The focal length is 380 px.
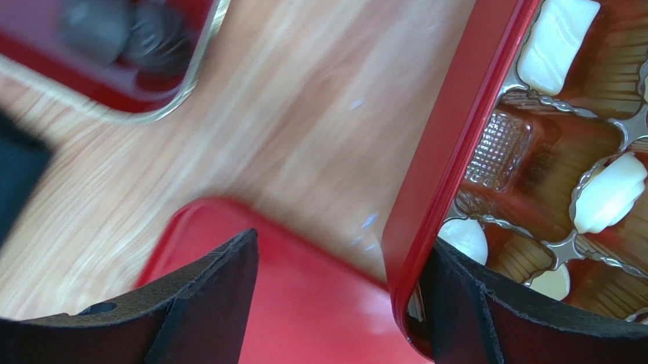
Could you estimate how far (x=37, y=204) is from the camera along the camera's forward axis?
186 millimetres

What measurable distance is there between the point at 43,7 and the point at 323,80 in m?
0.12

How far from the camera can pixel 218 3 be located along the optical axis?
0.456 ft

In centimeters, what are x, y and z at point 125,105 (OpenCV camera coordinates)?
(-8.0, -3.1, 15.5)

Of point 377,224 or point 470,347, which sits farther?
point 377,224

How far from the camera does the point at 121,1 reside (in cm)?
13.8

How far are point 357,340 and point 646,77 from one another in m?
0.17

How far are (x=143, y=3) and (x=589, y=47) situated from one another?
0.16 meters

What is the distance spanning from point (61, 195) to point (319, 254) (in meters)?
0.13

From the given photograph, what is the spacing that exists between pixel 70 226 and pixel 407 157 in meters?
0.17

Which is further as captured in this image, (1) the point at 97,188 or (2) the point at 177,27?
(1) the point at 97,188

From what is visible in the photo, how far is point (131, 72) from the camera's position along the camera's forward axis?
16.2cm

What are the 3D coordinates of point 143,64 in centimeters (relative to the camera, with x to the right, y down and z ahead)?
(-7.1, -4.6, 15.1)

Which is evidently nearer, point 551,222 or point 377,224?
point 551,222

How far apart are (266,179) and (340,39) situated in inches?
2.71

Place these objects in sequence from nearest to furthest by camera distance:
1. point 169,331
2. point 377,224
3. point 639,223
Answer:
point 169,331, point 639,223, point 377,224

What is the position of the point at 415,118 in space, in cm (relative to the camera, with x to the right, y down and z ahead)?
(3.9, -2.7, 16.2)

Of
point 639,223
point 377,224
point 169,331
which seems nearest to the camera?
point 169,331

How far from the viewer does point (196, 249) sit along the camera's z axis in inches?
7.21

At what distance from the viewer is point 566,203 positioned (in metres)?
0.14

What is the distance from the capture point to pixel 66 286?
0.645 ft

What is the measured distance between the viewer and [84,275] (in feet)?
0.64

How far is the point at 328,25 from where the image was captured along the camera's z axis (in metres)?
0.15
